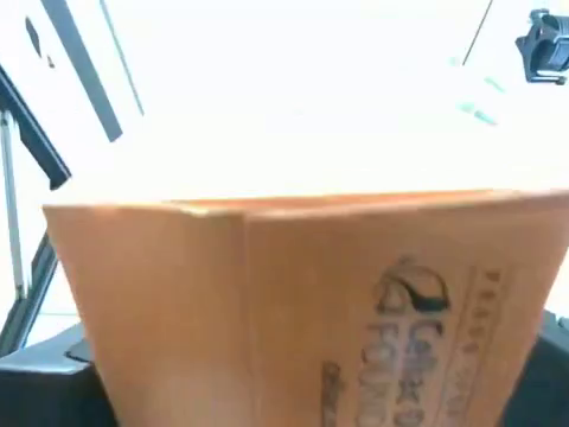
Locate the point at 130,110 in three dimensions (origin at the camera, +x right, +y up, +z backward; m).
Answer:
(-0.464, 0.310, -1.146)

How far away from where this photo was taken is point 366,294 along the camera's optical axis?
2.01 inches

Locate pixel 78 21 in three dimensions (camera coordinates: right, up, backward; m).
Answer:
(-0.493, 0.459, -0.904)

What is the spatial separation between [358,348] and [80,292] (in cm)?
4.0

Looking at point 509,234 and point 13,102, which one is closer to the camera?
point 509,234

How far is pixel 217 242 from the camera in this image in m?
0.05

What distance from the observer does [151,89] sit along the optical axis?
111.1 cm

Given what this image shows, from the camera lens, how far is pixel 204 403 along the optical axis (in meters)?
0.06

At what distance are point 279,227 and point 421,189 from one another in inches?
0.73

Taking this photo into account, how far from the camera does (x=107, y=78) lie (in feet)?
3.41

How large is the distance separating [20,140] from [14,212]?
11.3 centimetres

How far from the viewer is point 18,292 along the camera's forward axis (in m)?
0.60

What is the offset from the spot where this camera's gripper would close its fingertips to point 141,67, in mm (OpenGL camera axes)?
(-407, 426, -947)

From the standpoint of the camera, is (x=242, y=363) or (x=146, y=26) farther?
(x=146, y=26)

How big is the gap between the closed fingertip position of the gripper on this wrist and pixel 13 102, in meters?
0.61

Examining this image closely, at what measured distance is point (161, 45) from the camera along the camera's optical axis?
3.352ft

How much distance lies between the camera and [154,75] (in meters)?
1.08

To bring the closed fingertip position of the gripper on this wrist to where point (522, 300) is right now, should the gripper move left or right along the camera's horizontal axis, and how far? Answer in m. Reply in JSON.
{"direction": "right", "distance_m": 0.024}

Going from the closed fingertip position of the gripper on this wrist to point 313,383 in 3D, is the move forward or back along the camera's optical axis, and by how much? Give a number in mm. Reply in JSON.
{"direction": "back", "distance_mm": 53}

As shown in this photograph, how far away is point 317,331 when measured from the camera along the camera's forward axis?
0.05 meters

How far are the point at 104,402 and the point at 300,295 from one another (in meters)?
0.04

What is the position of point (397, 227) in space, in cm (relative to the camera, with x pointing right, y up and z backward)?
(1.4, -0.2, -4.8)

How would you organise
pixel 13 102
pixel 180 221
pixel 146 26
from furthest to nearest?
1. pixel 146 26
2. pixel 13 102
3. pixel 180 221

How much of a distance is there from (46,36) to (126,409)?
1145 mm

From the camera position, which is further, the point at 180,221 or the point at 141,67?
the point at 141,67

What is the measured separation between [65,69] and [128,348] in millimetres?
1201

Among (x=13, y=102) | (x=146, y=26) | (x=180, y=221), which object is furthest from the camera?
(x=146, y=26)
